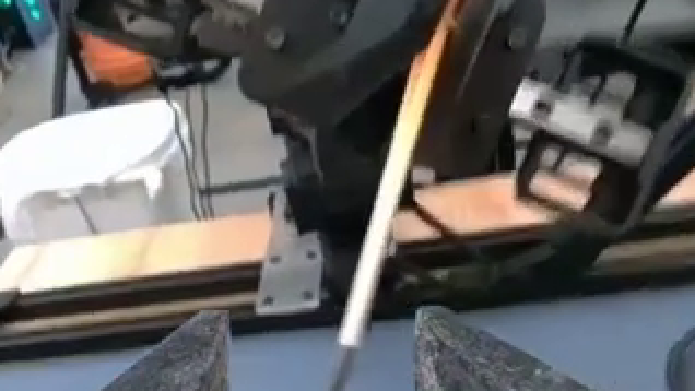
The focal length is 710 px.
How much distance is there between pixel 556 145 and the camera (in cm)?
22.7

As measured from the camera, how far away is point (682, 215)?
22.20 inches

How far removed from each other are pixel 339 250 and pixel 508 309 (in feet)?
0.432

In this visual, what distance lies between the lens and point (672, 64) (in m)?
0.220

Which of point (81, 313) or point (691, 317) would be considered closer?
point (691, 317)

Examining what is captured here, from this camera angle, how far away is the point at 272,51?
193mm

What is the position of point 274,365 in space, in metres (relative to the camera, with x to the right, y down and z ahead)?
(-0.056, 0.128, 0.523)

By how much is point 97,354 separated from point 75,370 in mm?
21

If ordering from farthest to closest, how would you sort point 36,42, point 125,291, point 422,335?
point 36,42, point 125,291, point 422,335

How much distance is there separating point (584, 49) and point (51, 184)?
1426 mm

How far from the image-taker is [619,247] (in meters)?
0.557

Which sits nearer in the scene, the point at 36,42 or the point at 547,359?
the point at 547,359

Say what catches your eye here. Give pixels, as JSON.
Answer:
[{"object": "spoon", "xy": [409, 149]}]

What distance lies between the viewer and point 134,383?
0.076 meters

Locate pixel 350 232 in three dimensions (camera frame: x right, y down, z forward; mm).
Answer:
(1, 28, 530)

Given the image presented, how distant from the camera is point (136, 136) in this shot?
1.493 meters

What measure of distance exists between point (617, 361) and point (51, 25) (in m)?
4.392

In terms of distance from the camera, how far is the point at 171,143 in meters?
1.482
